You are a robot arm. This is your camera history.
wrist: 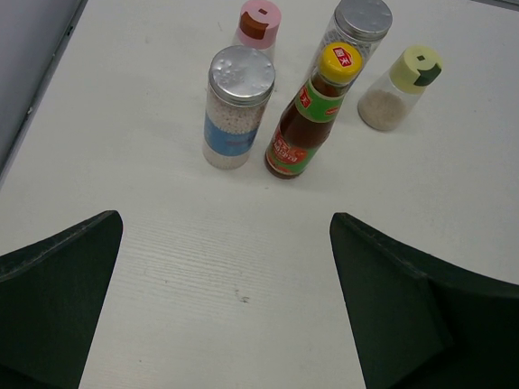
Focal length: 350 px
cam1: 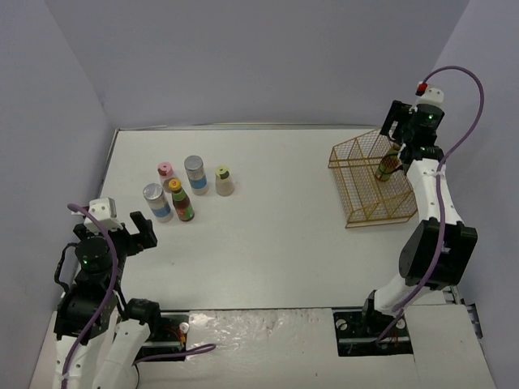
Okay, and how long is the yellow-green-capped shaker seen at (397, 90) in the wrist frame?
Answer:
11.3 cm
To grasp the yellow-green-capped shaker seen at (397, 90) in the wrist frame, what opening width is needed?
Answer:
5.1 cm
